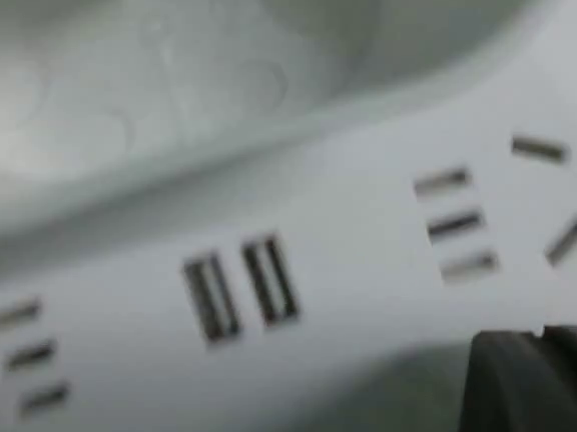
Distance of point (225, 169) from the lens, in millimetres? about 131 mm
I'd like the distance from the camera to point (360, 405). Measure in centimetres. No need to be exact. about 14 cm
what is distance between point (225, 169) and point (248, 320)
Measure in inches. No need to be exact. about 1 in
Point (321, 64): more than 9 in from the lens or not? nope
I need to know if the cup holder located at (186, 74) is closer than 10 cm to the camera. nope
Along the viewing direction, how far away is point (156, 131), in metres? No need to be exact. about 0.13 m
